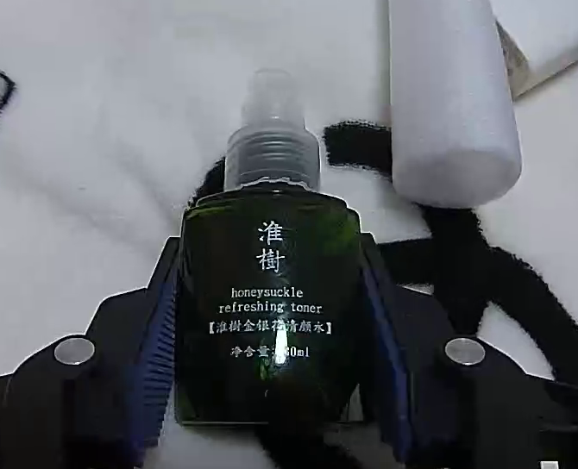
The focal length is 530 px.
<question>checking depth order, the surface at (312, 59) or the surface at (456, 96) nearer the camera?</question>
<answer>The surface at (456, 96)</answer>
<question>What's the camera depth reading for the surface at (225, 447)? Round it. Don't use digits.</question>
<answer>Ten centimetres</answer>
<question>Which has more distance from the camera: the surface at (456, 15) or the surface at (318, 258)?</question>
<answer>The surface at (456, 15)</answer>
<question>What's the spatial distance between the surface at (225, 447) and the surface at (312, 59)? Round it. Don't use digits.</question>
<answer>Eleven centimetres</answer>
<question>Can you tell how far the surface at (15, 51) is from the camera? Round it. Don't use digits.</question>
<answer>Fourteen centimetres</answer>
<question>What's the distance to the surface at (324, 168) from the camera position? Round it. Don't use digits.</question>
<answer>Thirteen centimetres</answer>
